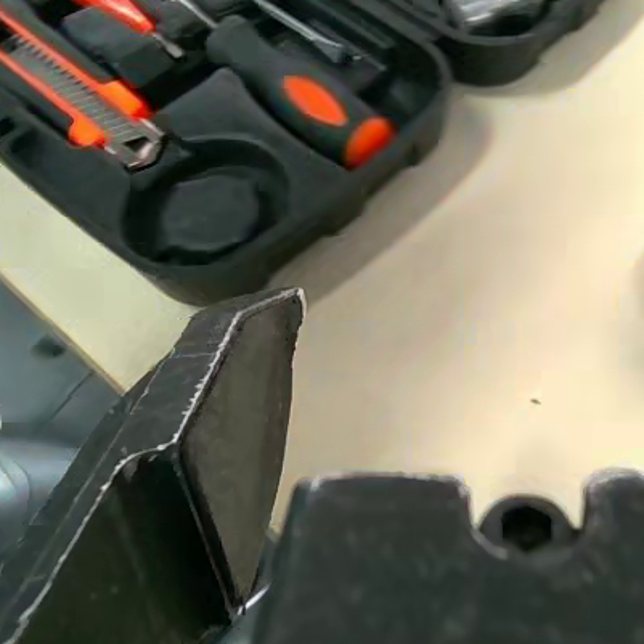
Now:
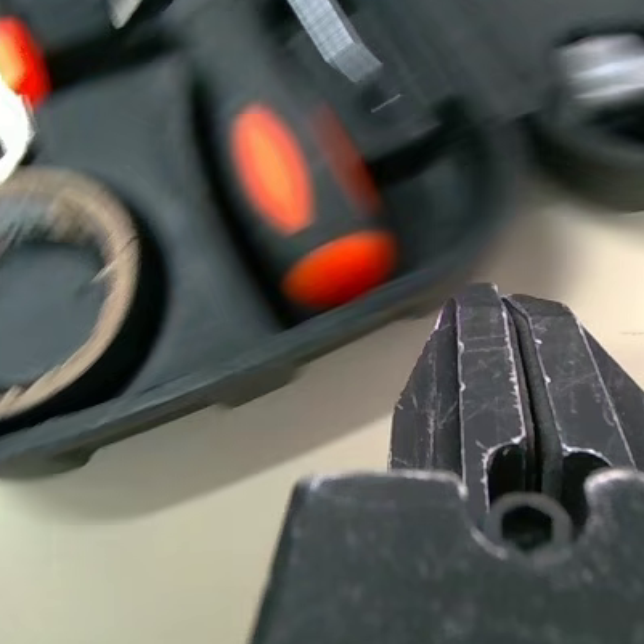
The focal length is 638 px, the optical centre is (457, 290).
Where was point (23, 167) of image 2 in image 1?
[163, 149]
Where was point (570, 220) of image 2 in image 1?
[480, 103]
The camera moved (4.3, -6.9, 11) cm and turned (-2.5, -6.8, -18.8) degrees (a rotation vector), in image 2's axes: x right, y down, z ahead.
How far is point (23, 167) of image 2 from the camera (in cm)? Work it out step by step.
In image 1: (163, 149)
Lens distortion: too large to triangulate
Estimated depth ≈ 15.2 cm
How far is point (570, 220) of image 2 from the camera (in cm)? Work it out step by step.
In image 1: (480, 103)
Lens distortion: small
Without the rotation = (480, 103) rotated by (2.5, 6.8, 18.8) degrees = (622, 100)
Disparity in y = 100 - 220 = -120 px
Pixels from centre = 100 - 290 = -190 px
Depth = (focal length × move down - pixels from centre × move ahead) / disparity = (638 × (-6.9) - (-190) × 11) / (-120) = (-4402.2 - (-2090)) / (-120) = -2312.2 / (-120) = 19.3 cm
